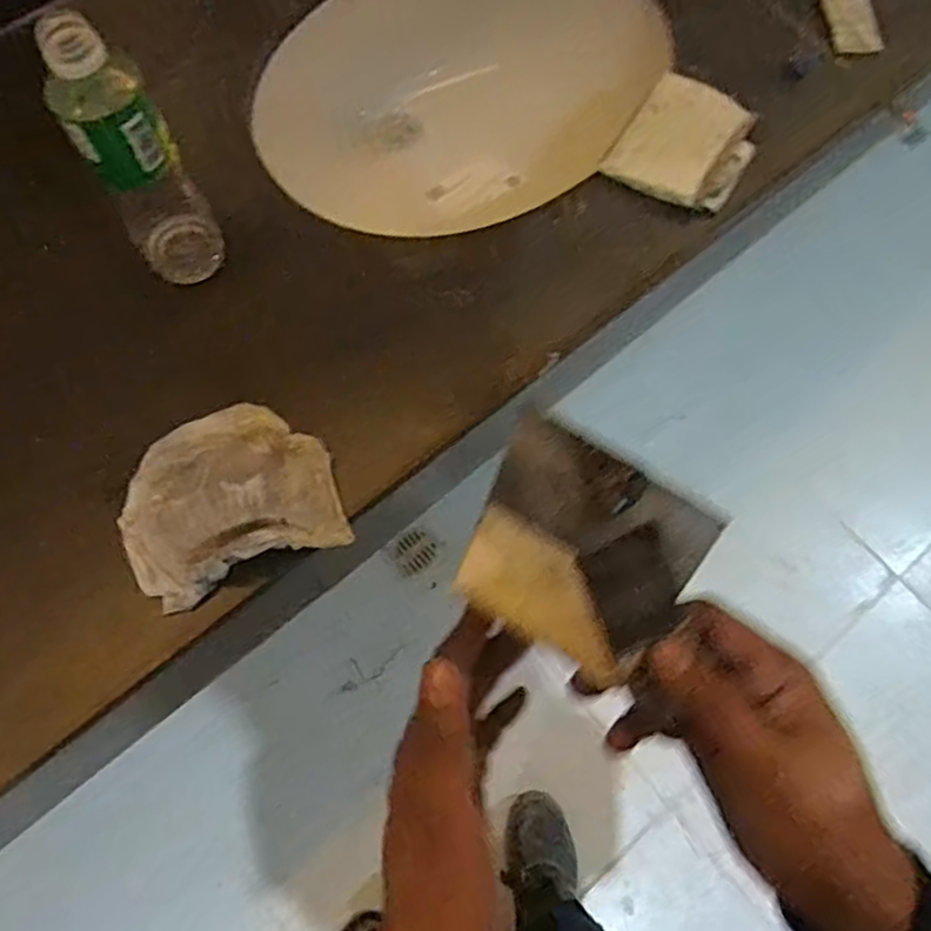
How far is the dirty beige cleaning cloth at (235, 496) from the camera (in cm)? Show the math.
Edge pixels: (122, 543), (331, 457)
Actual size: about 16.4 cm
Size in the image = sqrt((331 - 122)^2 + (543 - 457)^2) = 226 px
Focal length: about 740 px
Distance = focal length * actual size / size in the image = 740 * 16.4 / 226 = 53.7 cm
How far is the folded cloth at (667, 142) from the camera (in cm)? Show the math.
Edge pixels: (718, 89), (654, 198)
Actual size: about 11.0 cm
Size in the image = sqrt((718 - 654)^2 + (198 - 89)^2) = 126 px
Distance = focal length * actual size / size in the image = 740 * 11.0 / 126 = 64.6 cm
